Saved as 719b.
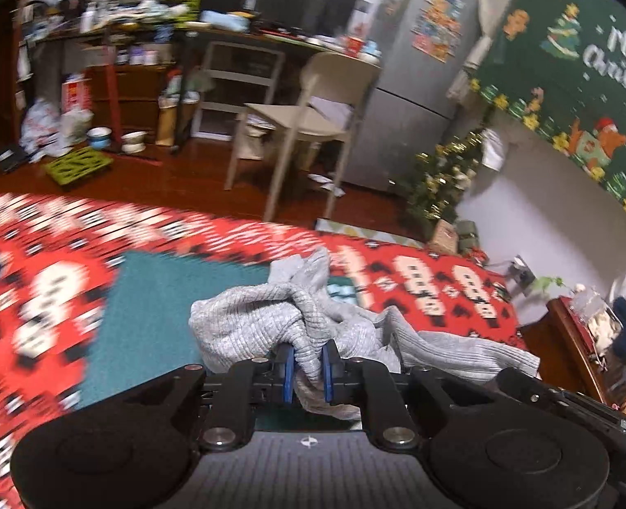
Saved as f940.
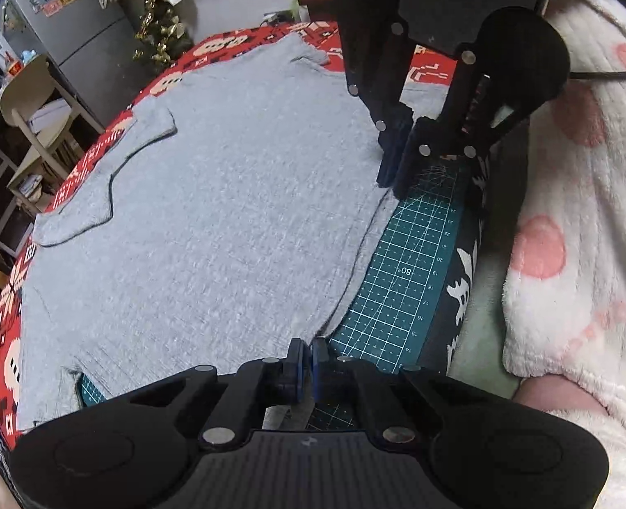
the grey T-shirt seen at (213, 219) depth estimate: 229 millimeters.
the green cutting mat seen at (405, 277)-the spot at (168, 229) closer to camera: The green cutting mat seen at (405, 277).
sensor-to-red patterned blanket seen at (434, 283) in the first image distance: 460 millimeters.
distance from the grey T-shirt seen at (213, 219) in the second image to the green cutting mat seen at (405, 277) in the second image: 149 millimeters.
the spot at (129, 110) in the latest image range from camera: 423 millimeters.
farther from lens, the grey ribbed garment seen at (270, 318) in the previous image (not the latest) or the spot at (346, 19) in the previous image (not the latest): The spot at (346, 19) in the previous image (not the latest).
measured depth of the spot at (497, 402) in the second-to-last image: 64 millimeters.
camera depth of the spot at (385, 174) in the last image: 202 millimeters.
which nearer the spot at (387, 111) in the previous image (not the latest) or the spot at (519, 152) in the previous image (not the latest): The spot at (519, 152) in the previous image (not the latest).
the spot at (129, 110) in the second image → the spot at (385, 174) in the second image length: 477 millimeters.
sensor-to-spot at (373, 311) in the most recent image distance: 170 millimeters.
